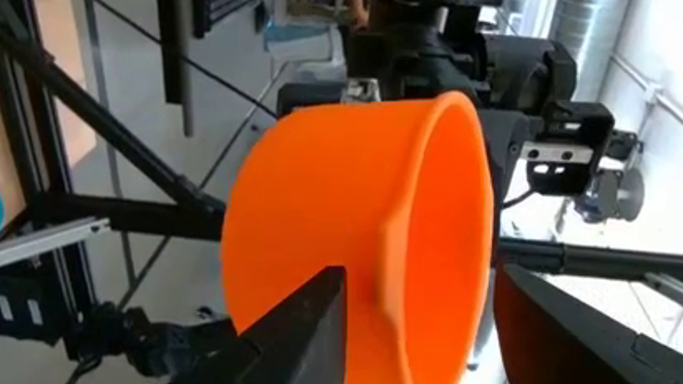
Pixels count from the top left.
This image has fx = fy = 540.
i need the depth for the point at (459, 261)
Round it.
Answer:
The distance from the camera to the point at (459, 261) is 21 centimeters.
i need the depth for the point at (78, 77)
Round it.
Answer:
The distance from the camera to the point at (78, 77) is 77 centimeters.
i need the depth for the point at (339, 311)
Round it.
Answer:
The distance from the camera to the point at (339, 311) is 9 centimeters.
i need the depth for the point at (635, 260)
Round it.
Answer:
The distance from the camera to the point at (635, 260) is 67 centimeters.
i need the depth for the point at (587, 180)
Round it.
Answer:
The distance from the camera to the point at (587, 180) is 31 centimeters.
